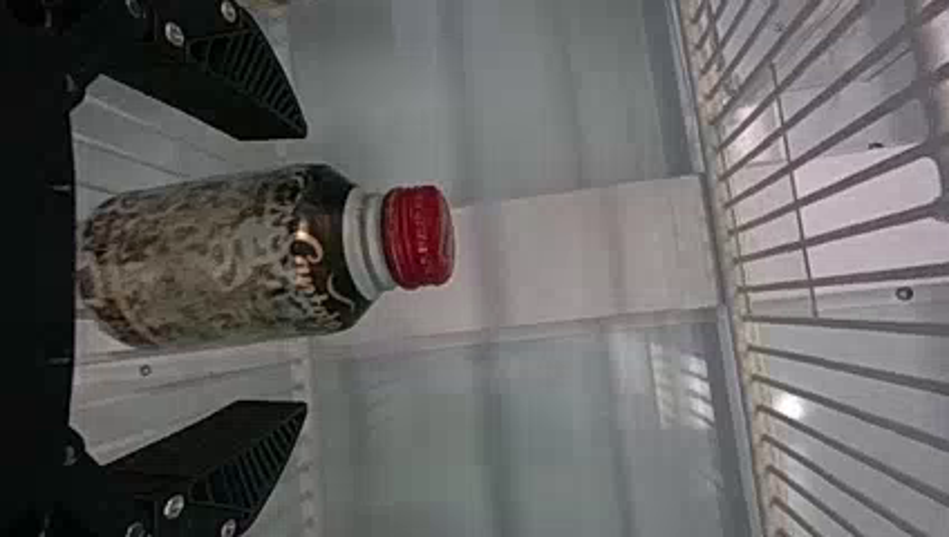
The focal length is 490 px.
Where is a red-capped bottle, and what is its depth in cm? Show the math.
Location: (224, 258)
Opposite edges: (254, 171), (275, 338)
Size in pixels = √((275 − 254)² + (338 − 171)²) = 168 px
Real size ≈ 6.0 cm
Distance = focal length × real size ÷ size in pixels = 490 × 6.0 ÷ 168 = 17.5 cm
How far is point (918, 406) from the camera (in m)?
0.26
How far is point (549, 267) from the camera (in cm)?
31.2
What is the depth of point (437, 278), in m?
0.18
